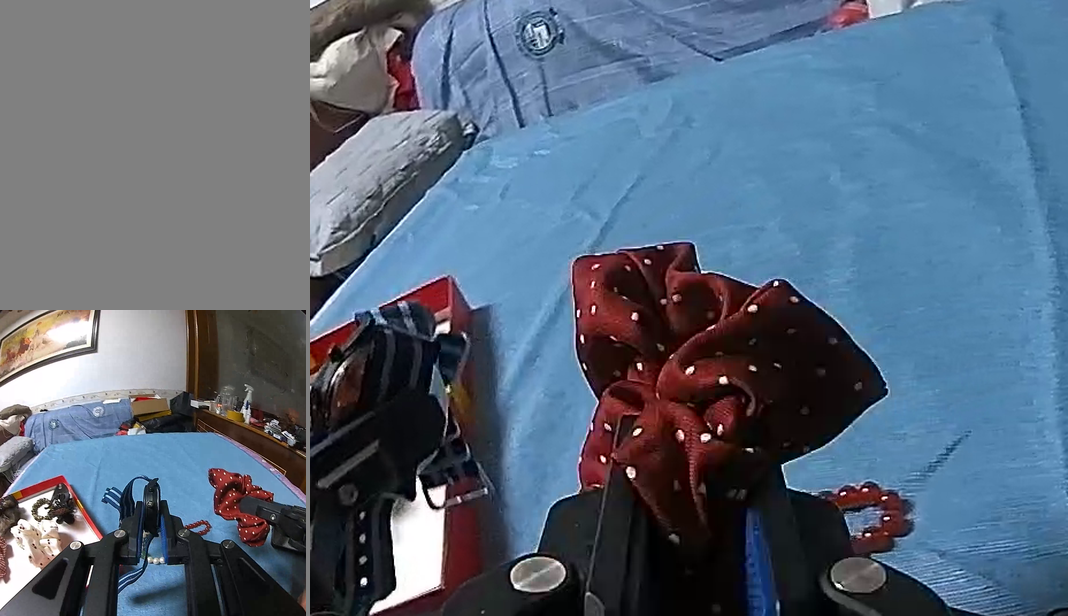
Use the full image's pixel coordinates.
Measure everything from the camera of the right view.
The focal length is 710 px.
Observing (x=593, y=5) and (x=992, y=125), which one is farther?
(x=593, y=5)

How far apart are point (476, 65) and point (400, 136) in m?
0.300

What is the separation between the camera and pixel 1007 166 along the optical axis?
0.348 metres

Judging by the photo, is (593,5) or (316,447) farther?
(593,5)

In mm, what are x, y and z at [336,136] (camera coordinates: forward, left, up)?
(1898, 1071, 504)

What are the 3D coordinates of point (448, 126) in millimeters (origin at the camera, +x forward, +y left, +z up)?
(1893, 692, 515)

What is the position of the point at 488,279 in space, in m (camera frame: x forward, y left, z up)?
(0.493, 0.144, 0.019)

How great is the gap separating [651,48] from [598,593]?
5.605ft

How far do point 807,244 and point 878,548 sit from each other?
19.2cm

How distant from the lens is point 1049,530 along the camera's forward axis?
19.1 cm

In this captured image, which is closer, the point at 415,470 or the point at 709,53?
the point at 415,470

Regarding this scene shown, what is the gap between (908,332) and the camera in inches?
11.33

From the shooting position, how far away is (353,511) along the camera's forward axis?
150 millimetres

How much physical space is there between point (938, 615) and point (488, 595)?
5.1cm

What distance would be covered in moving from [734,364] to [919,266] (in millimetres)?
225

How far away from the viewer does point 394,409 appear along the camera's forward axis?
0.172 m

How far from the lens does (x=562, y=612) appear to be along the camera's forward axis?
7.7 centimetres

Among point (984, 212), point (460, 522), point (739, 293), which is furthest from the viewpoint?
point (984, 212)

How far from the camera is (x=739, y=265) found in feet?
1.247

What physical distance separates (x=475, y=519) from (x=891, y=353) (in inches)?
7.53

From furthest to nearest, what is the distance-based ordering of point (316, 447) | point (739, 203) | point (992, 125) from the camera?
point (739, 203), point (992, 125), point (316, 447)

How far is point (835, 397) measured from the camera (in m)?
0.124

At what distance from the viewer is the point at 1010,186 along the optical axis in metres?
0.334
